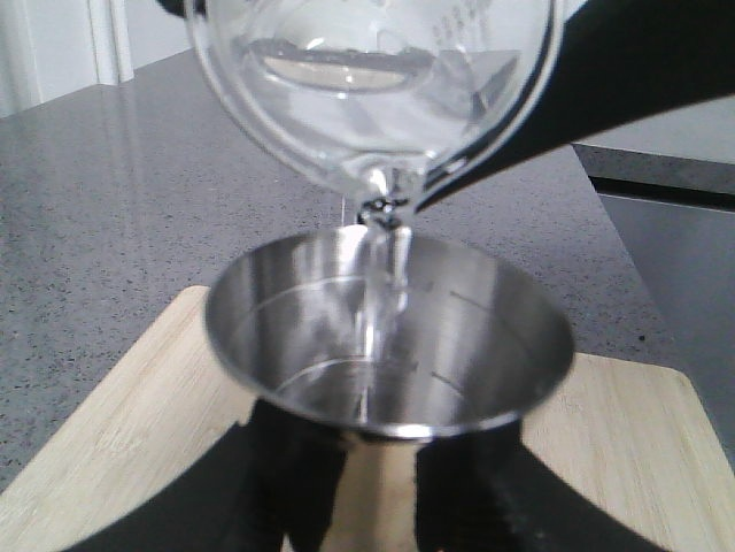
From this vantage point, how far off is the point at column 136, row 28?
84.3 cm.
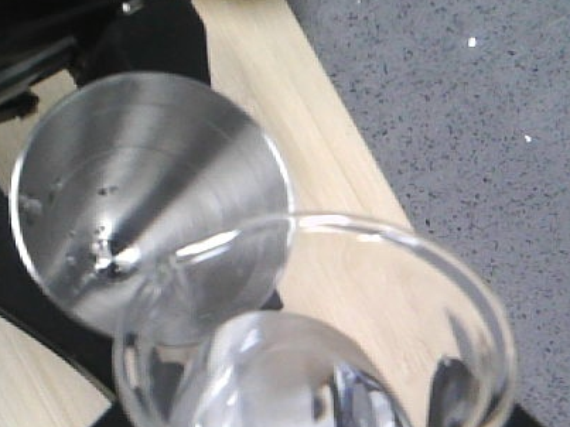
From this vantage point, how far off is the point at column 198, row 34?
14.4 cm.
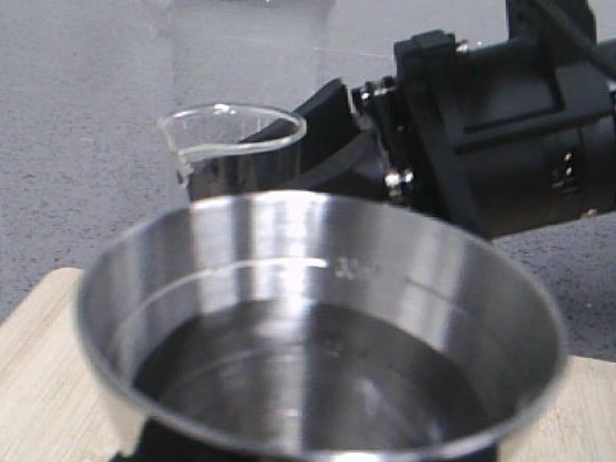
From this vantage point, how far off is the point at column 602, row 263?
41.2 cm.
